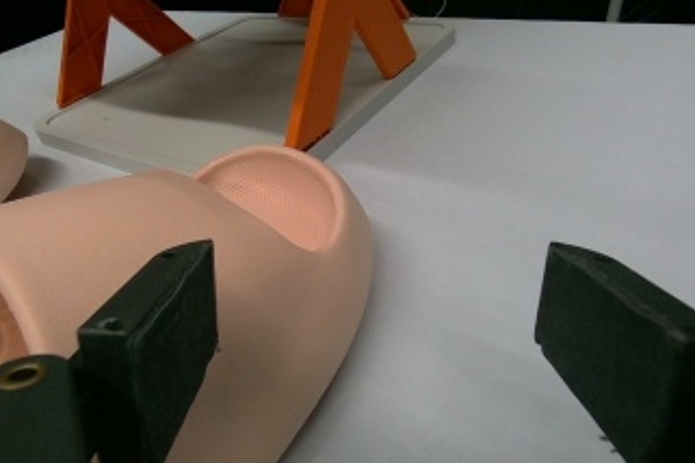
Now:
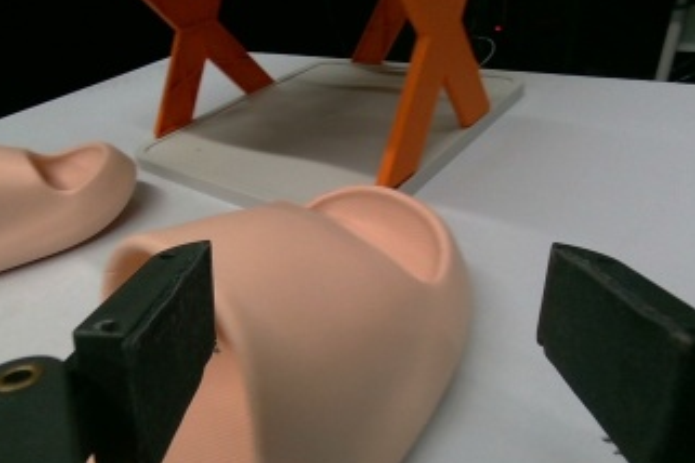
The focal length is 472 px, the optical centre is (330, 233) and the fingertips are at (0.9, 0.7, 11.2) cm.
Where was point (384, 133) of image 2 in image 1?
[293, 89]
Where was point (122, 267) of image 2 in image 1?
out of view
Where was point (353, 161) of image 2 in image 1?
[270, 121]
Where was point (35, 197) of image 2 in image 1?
out of view
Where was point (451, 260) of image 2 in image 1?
[348, 223]
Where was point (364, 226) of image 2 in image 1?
[261, 191]
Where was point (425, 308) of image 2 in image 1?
[311, 277]
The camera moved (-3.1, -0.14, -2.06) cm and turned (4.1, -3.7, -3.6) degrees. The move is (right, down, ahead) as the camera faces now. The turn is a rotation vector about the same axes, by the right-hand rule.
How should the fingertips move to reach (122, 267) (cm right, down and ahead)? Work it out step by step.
Same point in image 1: out of view, so can't triangulate
Depth ≈ 15.4 cm
Right of the camera = (x - centre x) · depth / focal length = (122 - 330) · 15.4 / 472 = -6.8 cm
Down from the camera = (y - centre y) · depth / focal length = (267 - 233) · 15.4 / 472 = 1.1 cm
From the fingertips = (right, down, depth) - fingertips = (-6.8, 1.1, 15.4) - (0.9, 0.7, 11.2) = (-7.7, 0.4, 4.2) cm
If I closed now, would that point be between the fingertips? no
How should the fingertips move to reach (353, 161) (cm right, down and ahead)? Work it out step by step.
Same point in image 1: (270, 121)
Lens distortion: small
Without the rotation = (270, 121) rotated by (-4.1, 3.7, 3.6) degrees = (307, 154)
Parallax in x = 307 - 353 = -46 px
Pixels from centre = 307 - 330 = -23 px
Depth = (focal length · move right - pixels from centre · move ahead) / parallax = (472 · (-3.1) - (-23) · (-2.06)) / (-46) = (-1463.2 - 47.38) / (-46) = -1510.58 / (-46) = 32.8 cm
Right of the camera = (x - centre x) · depth / focal length = (353 - 330) · 32.8 / 472 = 1.6 cm
Down from the camera = (y - centre y) · depth / focal length = (161 - 233) · 32.8 / 472 = -5.0 cm
From the fingertips = (right, down, depth) - fingertips = (1.6, -5.0, 32.8) - (0.9, 0.7, 11.2) = (0.7, -5.7, 21.6) cm
If I closed now, would that point be between the fingertips? no
